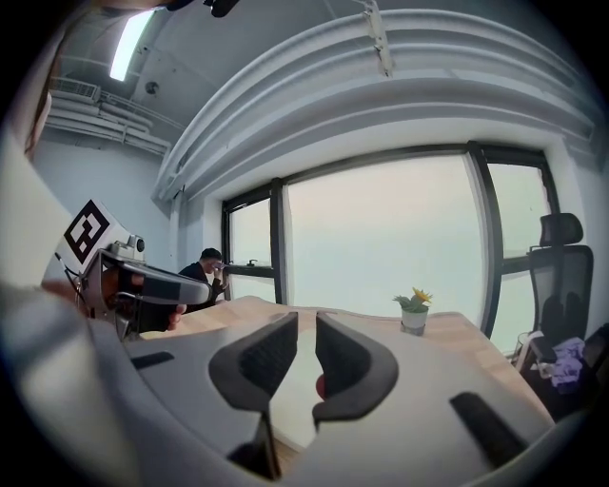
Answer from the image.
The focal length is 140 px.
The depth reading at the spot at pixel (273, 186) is 52.6 in.
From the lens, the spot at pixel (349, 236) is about 42.9 in away.
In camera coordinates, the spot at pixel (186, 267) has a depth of 45.1 in.
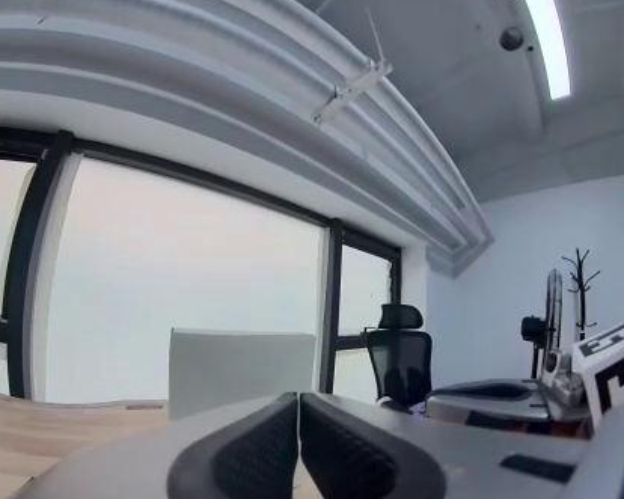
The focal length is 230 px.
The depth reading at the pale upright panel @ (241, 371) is 11.8 in.
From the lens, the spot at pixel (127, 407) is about 18.9 in away.
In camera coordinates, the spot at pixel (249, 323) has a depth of 48.1 in.
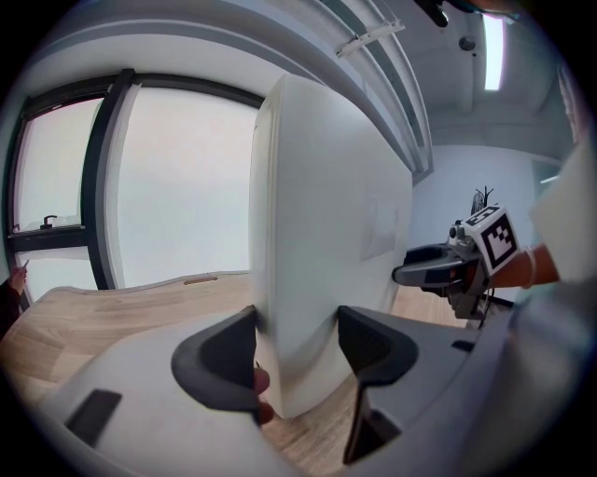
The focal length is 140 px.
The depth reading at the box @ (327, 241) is 3.1 in.
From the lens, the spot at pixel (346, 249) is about 3.5 in away.
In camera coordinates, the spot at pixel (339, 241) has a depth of 3.3 in.
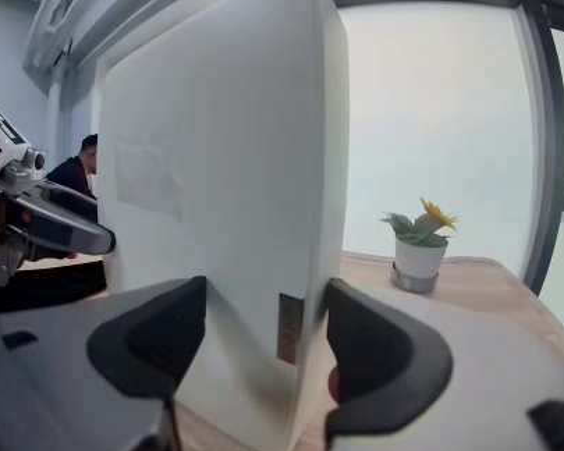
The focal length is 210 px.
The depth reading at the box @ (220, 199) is 3.7 in.
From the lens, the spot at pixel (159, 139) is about 3.9 in away.
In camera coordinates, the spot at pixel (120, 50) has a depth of 35.8 in.
